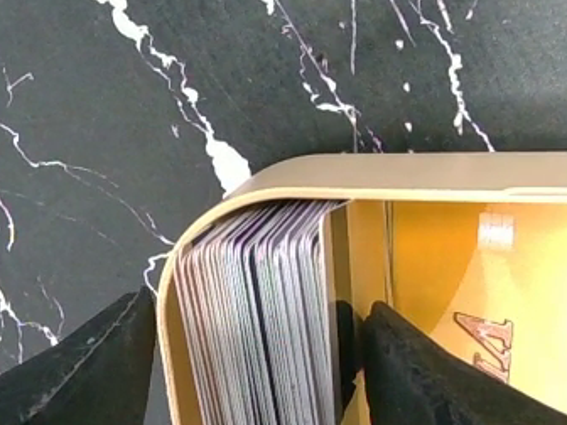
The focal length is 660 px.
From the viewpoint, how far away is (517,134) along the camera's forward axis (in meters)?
0.17

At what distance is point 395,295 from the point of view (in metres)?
0.19

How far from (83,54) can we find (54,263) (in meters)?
0.07

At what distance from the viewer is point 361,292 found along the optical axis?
15.6cm

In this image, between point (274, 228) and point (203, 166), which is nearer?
point (274, 228)

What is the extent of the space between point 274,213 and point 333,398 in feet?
0.13

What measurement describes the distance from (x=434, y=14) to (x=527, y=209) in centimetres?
5.5

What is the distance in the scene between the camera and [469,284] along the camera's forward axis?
17.8 cm

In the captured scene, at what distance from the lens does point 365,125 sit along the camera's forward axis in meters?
0.18

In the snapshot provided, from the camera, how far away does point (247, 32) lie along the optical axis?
0.18m

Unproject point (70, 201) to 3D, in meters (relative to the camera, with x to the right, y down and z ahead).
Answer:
(-0.069, -0.003, 0.213)

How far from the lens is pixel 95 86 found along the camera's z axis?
198 millimetres

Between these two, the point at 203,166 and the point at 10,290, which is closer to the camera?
the point at 203,166

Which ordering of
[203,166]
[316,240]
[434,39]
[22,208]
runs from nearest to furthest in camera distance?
[316,240]
[434,39]
[203,166]
[22,208]

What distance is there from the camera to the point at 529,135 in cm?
17.4

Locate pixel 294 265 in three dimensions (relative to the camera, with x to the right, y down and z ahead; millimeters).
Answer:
(2, 10, 124)

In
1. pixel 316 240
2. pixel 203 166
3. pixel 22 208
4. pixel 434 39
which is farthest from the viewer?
pixel 22 208

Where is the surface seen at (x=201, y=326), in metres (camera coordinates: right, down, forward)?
(-0.017, 0.023, 0.134)

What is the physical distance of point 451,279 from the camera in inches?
7.08

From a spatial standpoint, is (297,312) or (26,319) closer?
(297,312)

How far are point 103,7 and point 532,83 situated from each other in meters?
0.12

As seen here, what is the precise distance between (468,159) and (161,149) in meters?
0.09

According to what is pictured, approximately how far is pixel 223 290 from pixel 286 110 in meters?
0.07
